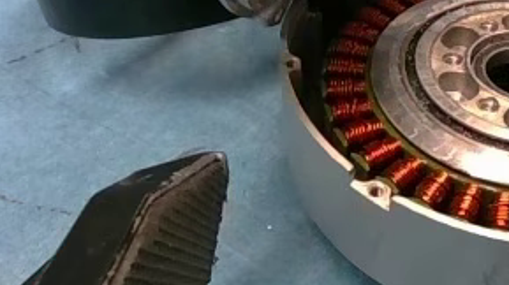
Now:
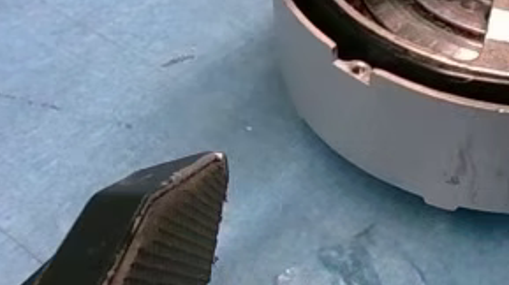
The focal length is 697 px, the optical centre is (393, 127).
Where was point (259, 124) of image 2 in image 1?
[279, 220]
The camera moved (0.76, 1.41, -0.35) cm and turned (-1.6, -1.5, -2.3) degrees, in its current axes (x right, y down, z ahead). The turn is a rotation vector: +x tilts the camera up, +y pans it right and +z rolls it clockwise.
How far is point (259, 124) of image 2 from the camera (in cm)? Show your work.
Match in image 1: (279, 220)
Lens distortion: small
With the camera's turn undone = (279, 220) rotated by (1.6, 1.5, 2.3) degrees = (295, 196)
Shift in y = 196 − 124 = 72 px
Pixels from centre = 196 − 127 = 69 px
Depth = (focal length × move down − pixels from centre × move ahead) ÷ shift = (697 × 1.41 − 69 × (-0.35)) ÷ 72 = (982.77 − (-24.15)) ÷ 72 = 1006.92 ÷ 72 = 14.0 cm
